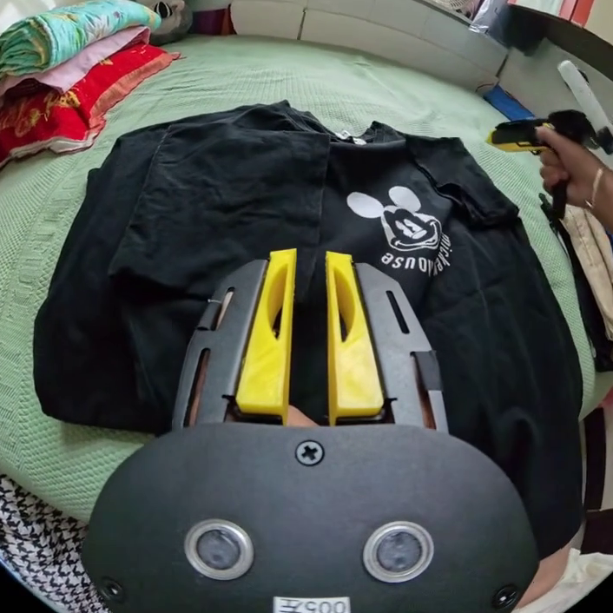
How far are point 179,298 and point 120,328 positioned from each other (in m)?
0.063

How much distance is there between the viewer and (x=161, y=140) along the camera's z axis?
0.238m

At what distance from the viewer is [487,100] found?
0.953 meters

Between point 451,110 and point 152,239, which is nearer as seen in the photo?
point 152,239

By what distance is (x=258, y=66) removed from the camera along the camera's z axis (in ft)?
1.804

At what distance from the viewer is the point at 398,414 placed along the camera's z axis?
6.4cm

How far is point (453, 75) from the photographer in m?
0.974

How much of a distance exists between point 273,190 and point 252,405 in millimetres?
233

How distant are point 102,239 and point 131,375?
0.441 feet

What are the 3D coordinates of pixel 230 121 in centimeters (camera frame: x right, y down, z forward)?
(-10.9, -25.0, 26.5)

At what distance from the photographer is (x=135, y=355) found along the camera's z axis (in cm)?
18.0

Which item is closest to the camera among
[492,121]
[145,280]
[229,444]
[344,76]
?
[229,444]

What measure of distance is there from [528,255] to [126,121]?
0.862 m

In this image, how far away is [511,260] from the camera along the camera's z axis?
0.317 meters

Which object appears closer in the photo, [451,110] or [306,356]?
[306,356]

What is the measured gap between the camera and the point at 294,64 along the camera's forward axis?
0.596 m

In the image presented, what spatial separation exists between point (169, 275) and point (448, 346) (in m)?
0.297

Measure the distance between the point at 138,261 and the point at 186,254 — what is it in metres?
0.046

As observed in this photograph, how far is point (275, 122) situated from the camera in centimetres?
27.8

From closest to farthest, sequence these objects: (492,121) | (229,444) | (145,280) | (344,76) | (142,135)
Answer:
(229,444), (145,280), (142,135), (344,76), (492,121)

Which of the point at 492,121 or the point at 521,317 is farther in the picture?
the point at 492,121

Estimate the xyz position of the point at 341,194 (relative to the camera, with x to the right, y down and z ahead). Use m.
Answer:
(0.044, -0.137, 0.279)

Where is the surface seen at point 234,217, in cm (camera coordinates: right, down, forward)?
(-7.3, -8.7, 22.8)
